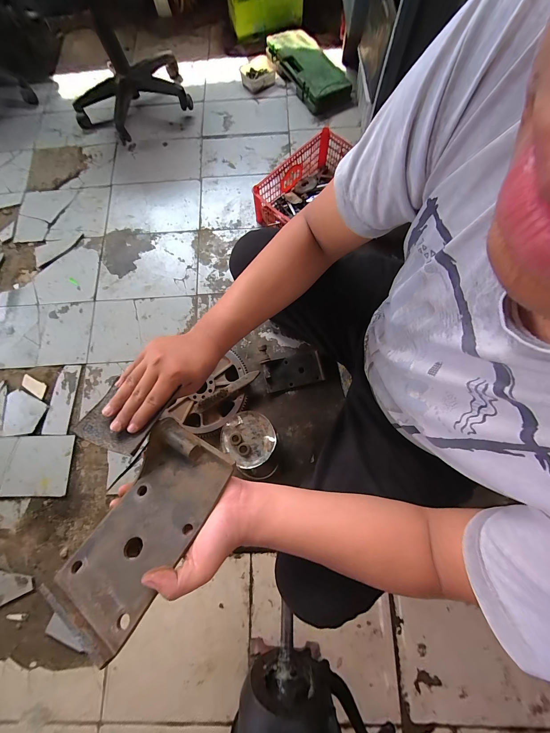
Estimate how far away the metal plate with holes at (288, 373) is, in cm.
92.4
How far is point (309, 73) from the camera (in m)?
1.00
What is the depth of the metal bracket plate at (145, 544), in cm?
30.2
